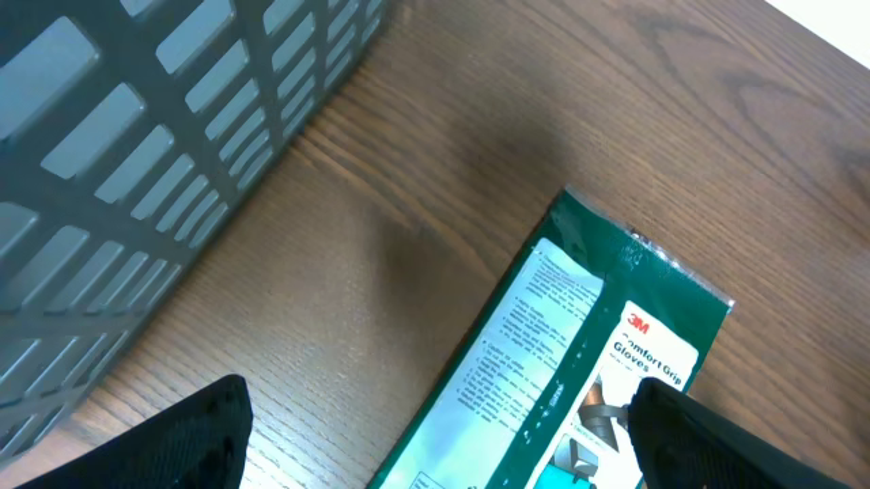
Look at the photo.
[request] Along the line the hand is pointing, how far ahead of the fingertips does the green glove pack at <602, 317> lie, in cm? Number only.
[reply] 16
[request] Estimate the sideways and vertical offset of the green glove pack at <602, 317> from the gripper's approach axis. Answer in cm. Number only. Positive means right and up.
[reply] (11, -9)
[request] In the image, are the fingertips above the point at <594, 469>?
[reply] yes
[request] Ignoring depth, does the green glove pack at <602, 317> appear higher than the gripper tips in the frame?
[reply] yes
